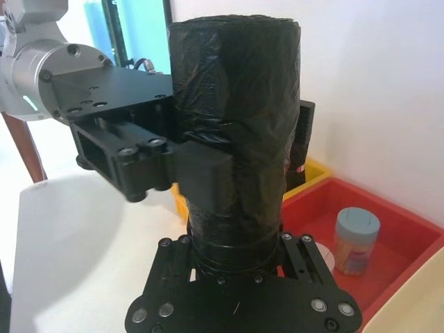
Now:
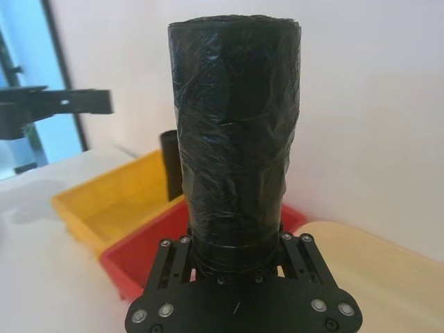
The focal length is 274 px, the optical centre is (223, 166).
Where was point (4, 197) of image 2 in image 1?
hidden
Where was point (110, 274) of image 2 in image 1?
hidden
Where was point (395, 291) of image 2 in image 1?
out of view
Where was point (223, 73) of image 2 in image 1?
on the gripper
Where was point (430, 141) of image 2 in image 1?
out of view
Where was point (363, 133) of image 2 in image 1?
out of view
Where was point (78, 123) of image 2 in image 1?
hidden
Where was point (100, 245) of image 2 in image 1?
hidden
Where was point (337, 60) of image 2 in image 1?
out of view
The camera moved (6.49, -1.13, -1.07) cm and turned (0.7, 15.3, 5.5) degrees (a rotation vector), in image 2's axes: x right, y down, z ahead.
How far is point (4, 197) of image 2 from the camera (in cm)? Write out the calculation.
In image 1: hidden, so can't triangulate
Estimated depth ≈ 55.8 cm
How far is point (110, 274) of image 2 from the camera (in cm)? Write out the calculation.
In image 1: hidden, so can't triangulate
Estimated depth ≈ 32.0 cm
